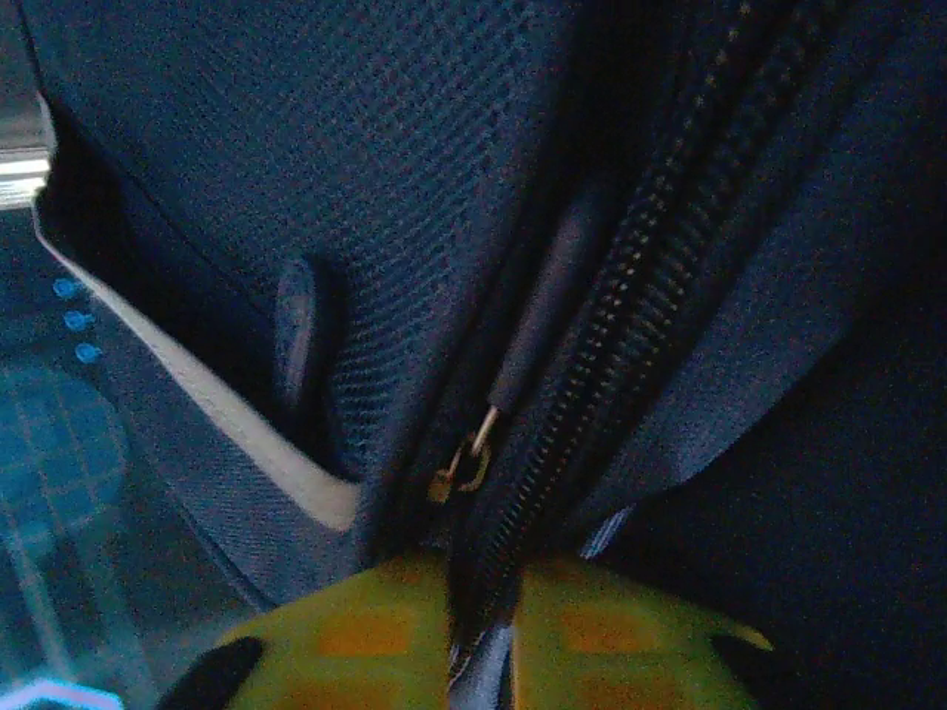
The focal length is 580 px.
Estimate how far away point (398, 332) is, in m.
0.087
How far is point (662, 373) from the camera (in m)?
0.066
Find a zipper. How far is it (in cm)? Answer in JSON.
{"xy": [623, 355], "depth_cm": 6.6}
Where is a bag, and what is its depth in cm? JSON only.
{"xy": [600, 225], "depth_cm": 6.4}
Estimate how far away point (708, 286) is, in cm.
6.0
